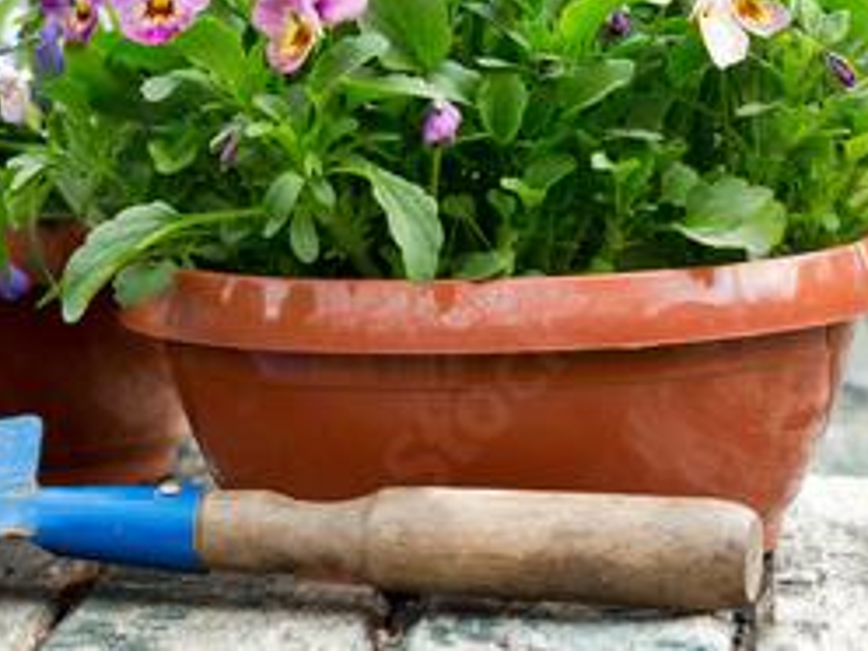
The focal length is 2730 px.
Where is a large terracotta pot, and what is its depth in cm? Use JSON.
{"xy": [523, 379], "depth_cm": 67.0}
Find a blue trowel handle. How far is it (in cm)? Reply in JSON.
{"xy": [428, 540], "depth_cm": 64.7}
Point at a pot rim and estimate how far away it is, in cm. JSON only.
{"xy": [523, 306], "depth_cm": 66.0}
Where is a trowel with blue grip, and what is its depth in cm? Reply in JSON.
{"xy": [152, 523], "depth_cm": 67.7}
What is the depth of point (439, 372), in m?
0.671
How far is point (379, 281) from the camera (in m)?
0.669
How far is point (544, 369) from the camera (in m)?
0.668
